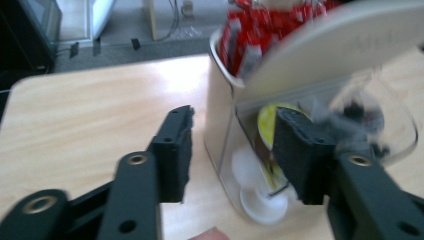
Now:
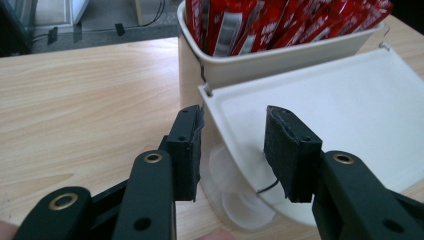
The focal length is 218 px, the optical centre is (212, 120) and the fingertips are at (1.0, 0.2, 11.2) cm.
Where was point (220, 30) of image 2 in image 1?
[244, 60]
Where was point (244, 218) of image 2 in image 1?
[260, 214]
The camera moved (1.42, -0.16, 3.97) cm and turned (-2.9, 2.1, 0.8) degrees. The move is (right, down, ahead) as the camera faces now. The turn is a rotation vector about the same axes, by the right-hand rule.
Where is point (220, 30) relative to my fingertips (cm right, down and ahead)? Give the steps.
In image 1: (244, 60)
Lens distortion: small
Corrected for the turn = (244, 60) rotated by (2.9, -2.1, -0.8) degrees = (235, 48)
Disparity in y = 48 - 30 = 18 px
Pixels from centre = 48 - 120 = -72 px
Depth = (focal length * move down - pixels from centre * move ahead) / disparity = (218 * (-0.16) - (-72) * 3.97) / 18 = (-34.88 - (-285.84)) / 18 = 250.96 / 18 = 13.9 cm
Right of the camera = (x - centre x) * depth / focal length = (220 - 212) * 13.9 / 218 = 0.5 cm
Down from the camera = (y - centre y) * depth / focal length = (30 - 120) * 13.9 / 218 = -5.7 cm
Offset = (right, down, depth) - fingertips = (0.5, -5.7, 13.9) - (1.0, 0.2, 11.2) = (-0.5, -5.9, 2.7) cm
If I closed now, would that point be between the fingertips? no
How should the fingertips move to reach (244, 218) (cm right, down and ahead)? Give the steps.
In image 1: (260, 214)
Lens distortion: small
Corrected for the turn = (260, 214) rotated by (2.9, -2.1, -0.8) degrees = (252, 200)
Disparity in y = 200 - 218 = -18 px
Pixels from centre = 200 - 120 = 80 px
Depth = (focal length * move down - pixels from centre * move ahead) / disparity = (218 * (-0.16) - 80 * 3.97) / (-18) = (-34.88 - 317.6) / (-18) = -352.48 / (-18) = 19.6 cm
Right of the camera = (x - centre x) * depth / focal length = (244 - 212) * 19.6 / 218 = 2.9 cm
Down from the camera = (y - centre y) * depth / focal length = (218 - 120) * 19.6 / 218 = 8.8 cm
Offset = (right, down, depth) - fingertips = (2.9, 8.8, 19.6) - (1.0, 0.2, 11.2) = (1.9, 8.6, 8.4) cm
If I closed now, would that point be between the fingertips? no
